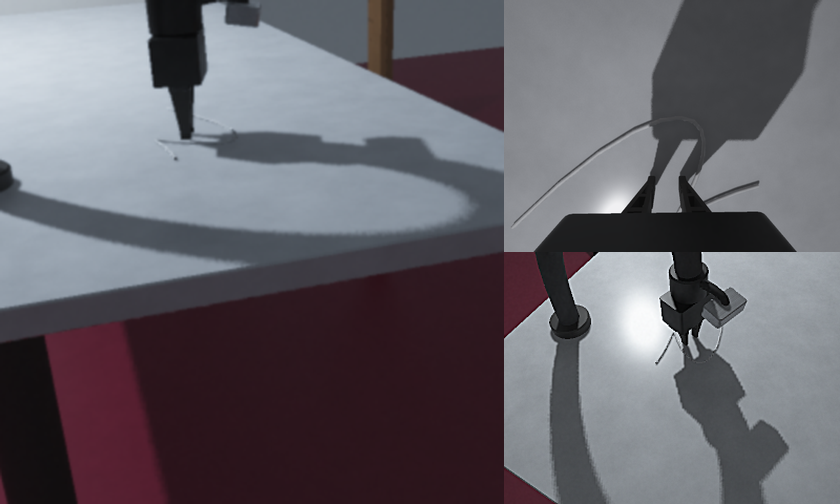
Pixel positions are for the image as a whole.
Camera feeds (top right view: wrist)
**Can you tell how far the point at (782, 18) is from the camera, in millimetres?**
126

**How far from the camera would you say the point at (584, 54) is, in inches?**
5.0

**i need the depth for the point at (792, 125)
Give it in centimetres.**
14.2

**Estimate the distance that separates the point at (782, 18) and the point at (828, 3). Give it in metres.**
0.041

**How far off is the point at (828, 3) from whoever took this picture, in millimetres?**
125

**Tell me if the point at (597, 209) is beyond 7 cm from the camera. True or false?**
true

